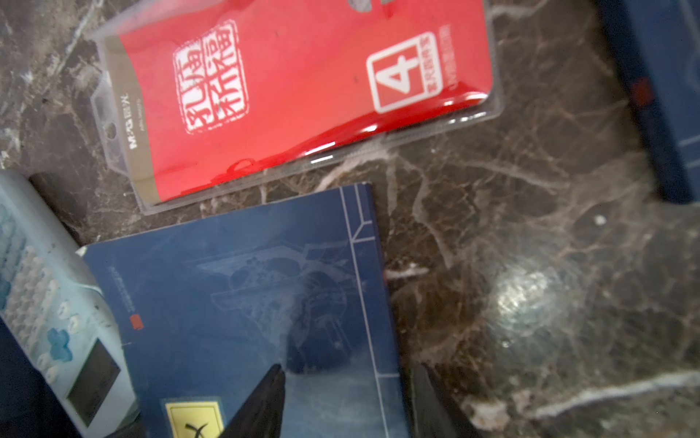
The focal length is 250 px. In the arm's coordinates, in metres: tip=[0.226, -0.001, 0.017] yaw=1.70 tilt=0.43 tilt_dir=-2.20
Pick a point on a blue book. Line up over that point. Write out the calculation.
Blue book: at (237, 292)
Where the gripper would land: (344, 359)
Error right in the picture ≈ -0.046 m
Error up in the picture ≈ 0.021 m
Picture right, in the arm's axes = (cos(yaw), sin(yaw)) = (cos(1.70), sin(1.70)) = (-0.129, 0.992)
Picture up, in the arm's axes = (-sin(yaw), cos(yaw)) = (-0.992, -0.129)
Move = error right × picture right + error up × picture up = -0.046 × (-0.129, 0.992) + 0.021 × (-0.992, -0.129) = (-0.015, -0.048) m
Goal = tip + move = (0.226, -0.001) + (-0.015, -0.048) = (0.211, -0.049) m
Length of the move = √((-0.015)² + (-0.048)²) = 0.050 m
Lined up before the move (within 0.02 m)? 0.050 ≥ 0.02, so no
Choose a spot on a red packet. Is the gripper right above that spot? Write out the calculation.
Red packet: at (246, 84)
Where the gripper would land: (344, 359)
Error right in the picture ≈ -0.045 m
Error up in the picture ≈ 0.099 m
Picture right, in the arm's axes = (cos(yaw), sin(yaw)) = (cos(1.70), sin(1.70)) = (-0.129, 0.992)
Picture up, in the arm's axes = (-sin(yaw), cos(yaw)) = (-0.992, -0.129)
Move = error right × picture right + error up × picture up = -0.045 × (-0.129, 0.992) + 0.099 × (-0.992, -0.129) = (-0.092, -0.057) m
Goal = tip + move = (0.226, -0.001) + (-0.092, -0.057) = (0.134, -0.058) m
Length of the move = √((-0.092)² + (-0.057)²) = 0.108 m
Lined up (within 0.02 m)? 0.108 ≥ 0.02, so no
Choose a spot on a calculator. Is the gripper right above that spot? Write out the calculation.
Calculator: at (57, 317)
Where the gripper would land: (344, 359)
Error right in the picture ≈ -0.175 m
Error up in the picture ≈ -0.012 m (measured parallel to the ground, though from here the point appears above the landing spot)
Picture right, in the arm's axes = (cos(yaw), sin(yaw)) = (cos(1.70), sin(1.70)) = (-0.129, 0.992)
Picture up, in the arm's axes = (-sin(yaw), cos(yaw)) = (-0.992, -0.129)
Move = error right × picture right + error up × picture up = -0.175 × (-0.129, 0.992) + (-0.012) × (-0.992, -0.129) = (0.034, -0.172) m
Goal = tip + move = (0.226, -0.001) + (0.034, -0.172) = (0.260, -0.173) m
Length of the move = √(0.034² + (-0.172)²) = 0.175 m
Lined up (within 0.02 m)? 0.175 ≥ 0.02, so no
